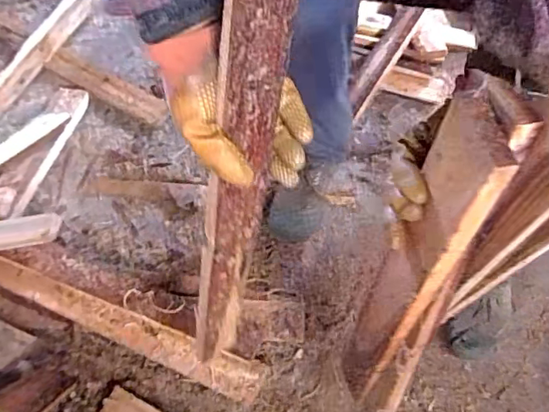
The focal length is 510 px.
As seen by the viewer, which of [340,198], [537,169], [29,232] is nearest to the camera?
[537,169]

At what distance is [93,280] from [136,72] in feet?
1.726

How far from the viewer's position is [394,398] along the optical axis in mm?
567

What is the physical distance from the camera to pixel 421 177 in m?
0.378

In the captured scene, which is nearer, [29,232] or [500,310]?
[500,310]

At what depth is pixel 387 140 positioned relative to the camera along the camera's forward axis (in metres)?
1.011

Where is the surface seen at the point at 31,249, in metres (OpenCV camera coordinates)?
(-0.370, 0.073, 0.896)

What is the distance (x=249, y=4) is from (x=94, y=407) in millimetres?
730

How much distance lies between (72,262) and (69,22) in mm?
584

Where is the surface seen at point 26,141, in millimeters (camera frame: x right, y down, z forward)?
(-437, -111, 1066)

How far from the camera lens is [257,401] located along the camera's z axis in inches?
32.07

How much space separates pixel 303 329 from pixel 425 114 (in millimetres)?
502

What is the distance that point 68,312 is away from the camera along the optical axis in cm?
87.6

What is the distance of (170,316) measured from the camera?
840 millimetres

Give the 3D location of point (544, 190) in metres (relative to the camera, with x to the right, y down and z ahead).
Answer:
(0.168, -0.011, 0.296)

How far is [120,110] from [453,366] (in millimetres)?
818

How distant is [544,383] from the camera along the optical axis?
2.436 ft

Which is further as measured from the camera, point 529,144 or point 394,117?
point 394,117

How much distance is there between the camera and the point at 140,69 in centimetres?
121.5

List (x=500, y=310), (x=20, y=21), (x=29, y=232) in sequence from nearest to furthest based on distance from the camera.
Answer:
1. (x=500, y=310)
2. (x=29, y=232)
3. (x=20, y=21)

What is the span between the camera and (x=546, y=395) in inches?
28.91

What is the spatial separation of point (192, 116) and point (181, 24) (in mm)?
61

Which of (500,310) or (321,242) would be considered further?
(321,242)
